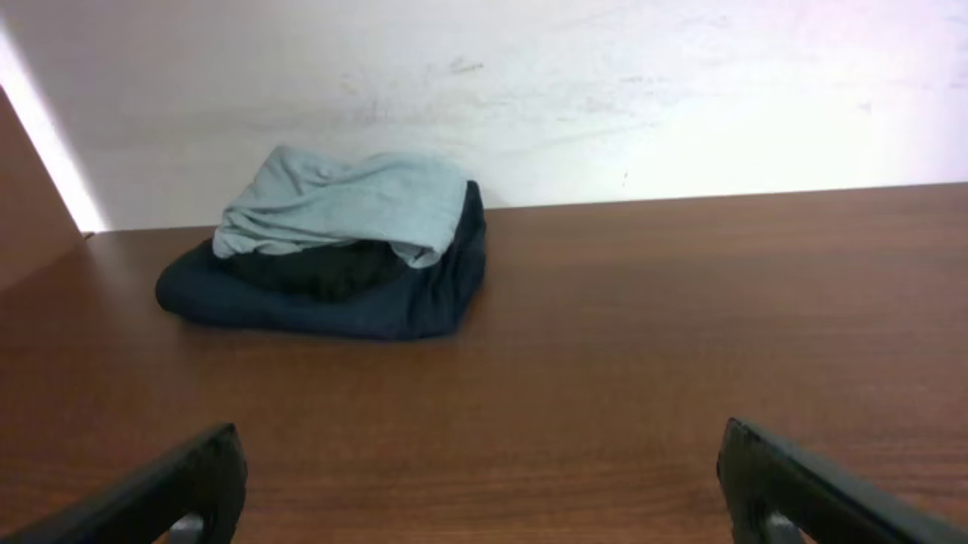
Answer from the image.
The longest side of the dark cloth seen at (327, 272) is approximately 5.4 in.
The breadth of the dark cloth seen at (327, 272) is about 1.9 in.
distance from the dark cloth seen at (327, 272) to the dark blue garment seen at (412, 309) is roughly 3.1 in
